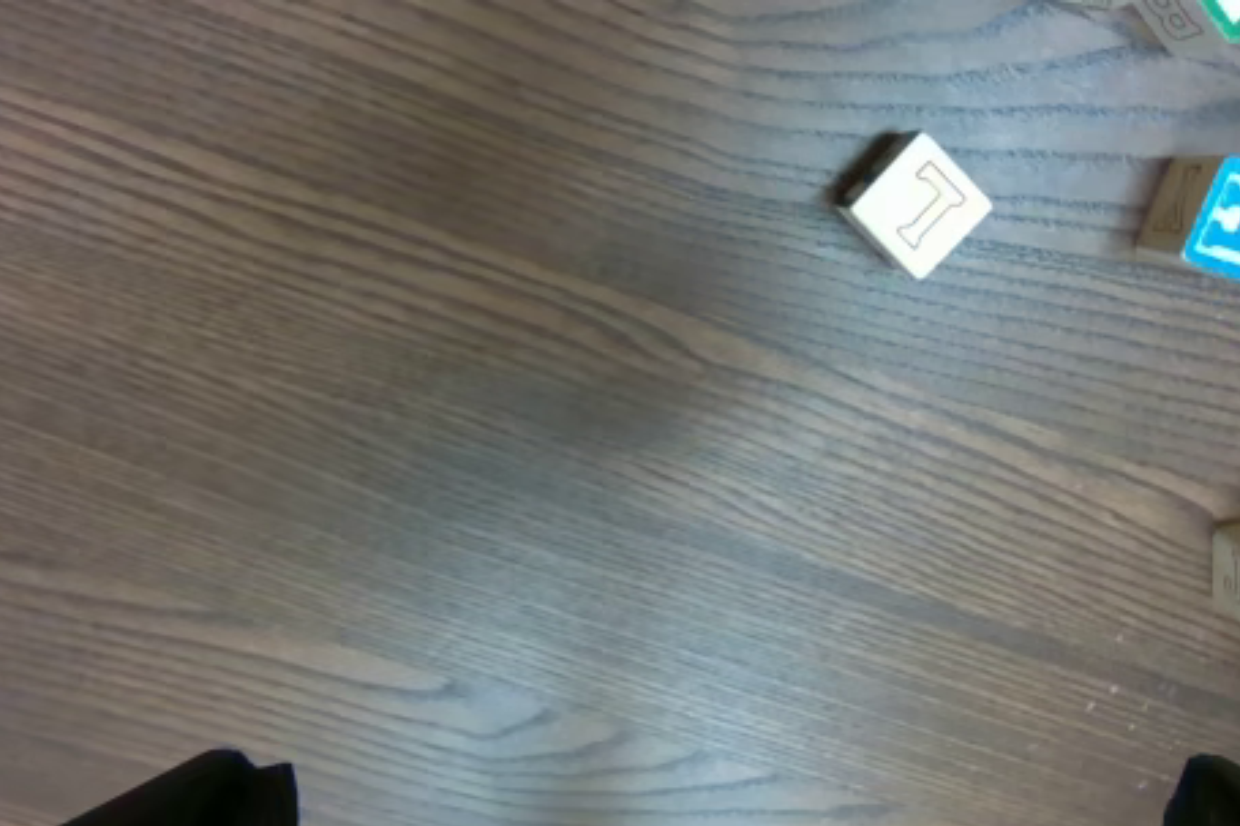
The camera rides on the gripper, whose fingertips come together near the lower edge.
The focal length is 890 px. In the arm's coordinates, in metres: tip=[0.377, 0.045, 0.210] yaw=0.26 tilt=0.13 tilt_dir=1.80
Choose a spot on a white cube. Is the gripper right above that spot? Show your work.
White cube: at (917, 205)
Going straight down, the gripper lands at: (688, 387)
Offset right in the picture ~ 0.065 m
Offset up in the picture ~ 0.060 m
Picture right, in the arm's axes = (cos(yaw), sin(yaw)) = (cos(0.26), sin(0.26)) = (0.966, 0.257)
Picture up, in the arm's axes = (-sin(yaw), cos(yaw)) = (-0.257, 0.966)
Move = offset right * picture right + offset up * picture up = 0.065 * (0.966, 0.257) + 0.060 * (-0.257, 0.966) = (0.047, 0.075) m
New position = tip + move = (0.377, 0.045) + (0.047, 0.075) = (0.424, 0.120) m
Distance to move = sqrt(0.047**2 + 0.075**2) = 0.089 m
Lined up (within 0.02 m)? 0.089 >= 0.02, so no
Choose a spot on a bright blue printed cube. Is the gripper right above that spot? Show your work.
Bright blue printed cube: at (1230, 205)
Going straight down, the gripper lands at: (688, 387)
Offset right in the picture ~ 0.154 m
Offset up in the picture ~ 0.062 m
Picture right, in the arm's axes = (cos(yaw), sin(yaw)) = (cos(0.26), sin(0.26)) = (0.966, 0.257)
Picture up, in the arm's axes = (-sin(yaw), cos(yaw)) = (-0.257, 0.966)
Move = offset right * picture right + offset up * picture up = 0.154 * (0.966, 0.257) + 0.062 * (-0.257, 0.966) = (0.133, 0.099) m
New position = tip + move = (0.377, 0.045) + (0.133, 0.099) = (0.510, 0.144) m
Distance to move = sqrt(0.133**2 + 0.099**2) = 0.166 m
Lined up (within 0.02 m)? 0.166 >= 0.02, so no
